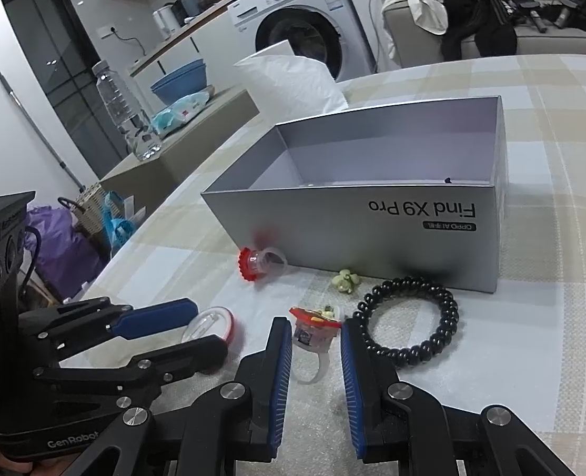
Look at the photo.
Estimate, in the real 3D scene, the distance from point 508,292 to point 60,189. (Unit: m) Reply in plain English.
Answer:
The segment joining point 508,292 and point 60,189 has a length of 1.643 m.
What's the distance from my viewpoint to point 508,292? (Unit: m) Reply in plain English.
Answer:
In camera coordinates, point 508,292 has a depth of 0.131 m.
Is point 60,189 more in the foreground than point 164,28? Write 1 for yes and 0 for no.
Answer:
1
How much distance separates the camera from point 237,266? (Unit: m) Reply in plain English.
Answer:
The estimated depth of point 237,266 from the camera is 0.247 m.
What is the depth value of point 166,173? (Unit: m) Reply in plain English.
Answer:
Point 166,173 has a depth from the camera of 0.528 m.
